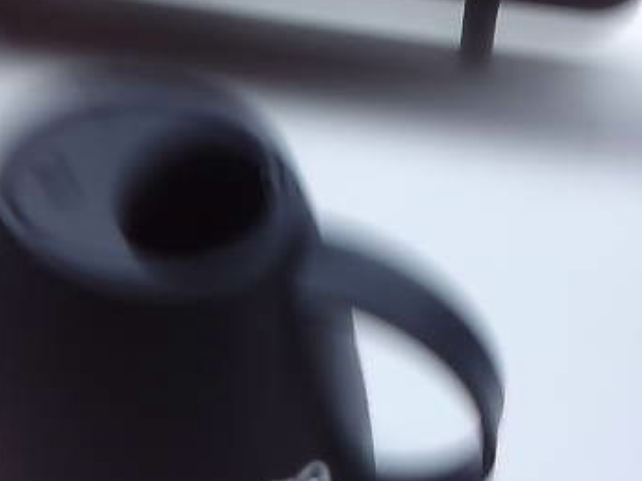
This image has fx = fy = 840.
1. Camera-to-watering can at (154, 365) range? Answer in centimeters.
22.8cm
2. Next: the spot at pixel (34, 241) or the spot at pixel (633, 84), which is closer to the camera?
the spot at pixel (34, 241)
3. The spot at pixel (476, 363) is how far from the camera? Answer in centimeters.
24.9cm
